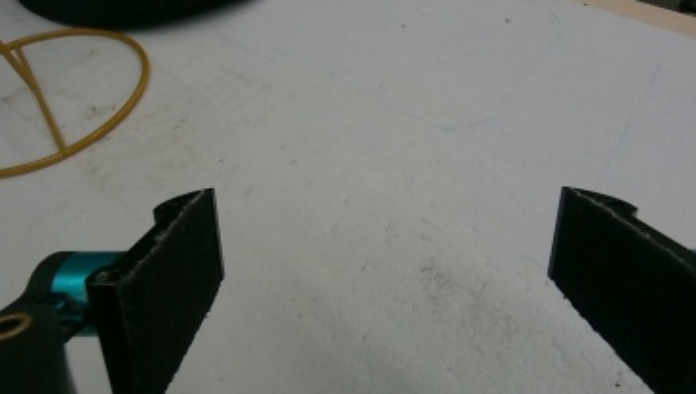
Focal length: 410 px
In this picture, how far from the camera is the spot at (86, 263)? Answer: 7.4 cm
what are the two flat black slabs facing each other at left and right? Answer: They're the gripper's own jaws, held open.
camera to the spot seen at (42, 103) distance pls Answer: 28.5 cm
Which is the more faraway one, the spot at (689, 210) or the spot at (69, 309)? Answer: The spot at (689, 210)
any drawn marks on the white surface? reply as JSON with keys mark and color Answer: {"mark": "faint curved line", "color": "blue"}
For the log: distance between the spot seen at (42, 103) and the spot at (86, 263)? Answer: 28.1 cm
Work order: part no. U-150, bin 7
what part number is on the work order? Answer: U-150
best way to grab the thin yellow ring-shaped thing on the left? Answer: Pinch it gently by its thin rim or a crossbar so it doesn't bend.
